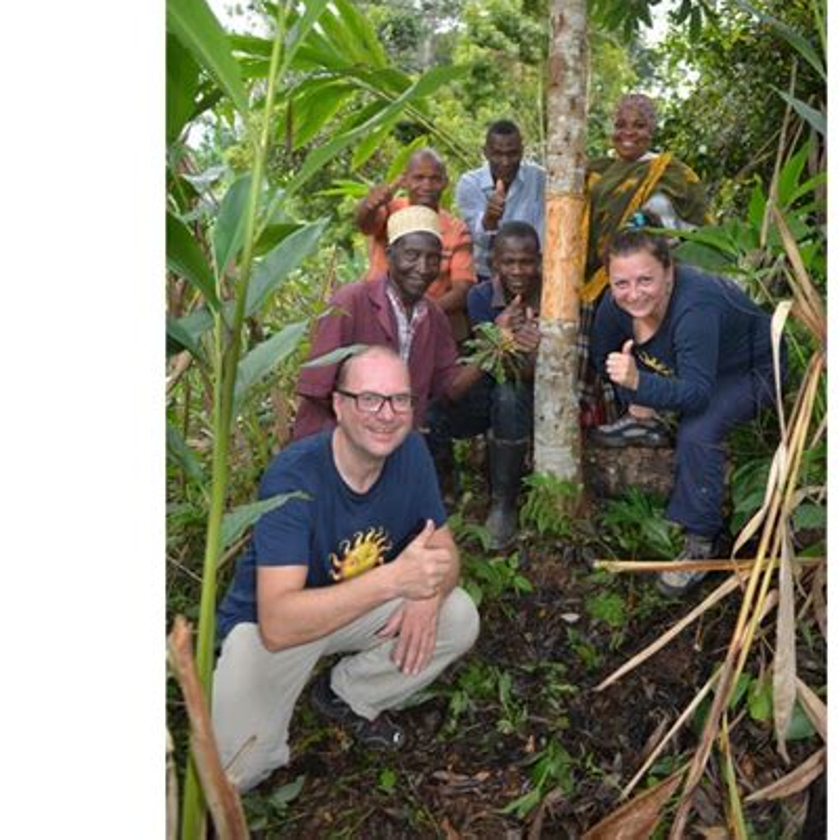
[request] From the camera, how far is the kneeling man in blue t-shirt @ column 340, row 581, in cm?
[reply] 402.2 cm
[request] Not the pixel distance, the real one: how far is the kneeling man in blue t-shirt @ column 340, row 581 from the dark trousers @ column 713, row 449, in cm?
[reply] 107.2 cm
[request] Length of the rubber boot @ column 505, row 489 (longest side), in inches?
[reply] 12.0 in
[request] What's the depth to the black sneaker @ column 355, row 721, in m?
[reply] 4.034 m
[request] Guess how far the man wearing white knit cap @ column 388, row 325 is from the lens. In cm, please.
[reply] 436.5 cm
